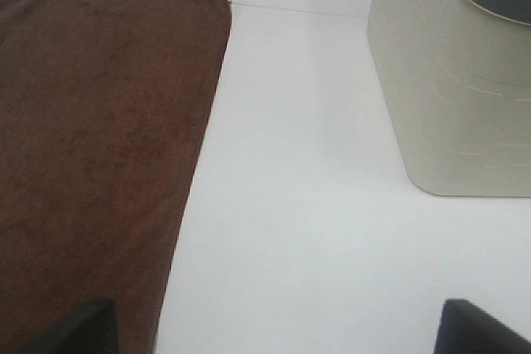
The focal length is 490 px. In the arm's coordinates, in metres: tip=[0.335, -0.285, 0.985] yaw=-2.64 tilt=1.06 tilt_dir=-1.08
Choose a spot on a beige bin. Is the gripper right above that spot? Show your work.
Beige bin: at (487, 90)
Where the gripper would land: below the picture
Error right in the picture ~ 0.162 m
Error up in the picture ~ 0.245 m
Picture right, in the arm's axes = (cos(yaw), sin(yaw)) = (cos(-2.64), sin(-2.64)) = (-0.877, -0.481)
Picture up, in the arm's axes = (-sin(yaw), cos(yaw)) = (0.481, -0.877)
Move = error right * picture right + error up * picture up = 0.162 * (-0.877, -0.481) + 0.245 * (0.481, -0.877) = (-0.024, -0.293) m
Target = tip + move = (0.335, -0.285) + (-0.024, -0.293) = (0.311, -0.578) m
Distance to move = sqrt((-0.024)**2 + (-0.293)**2) = 0.294 m
Lined up (within 0.02 m)? 0.294 >= 0.02, so no
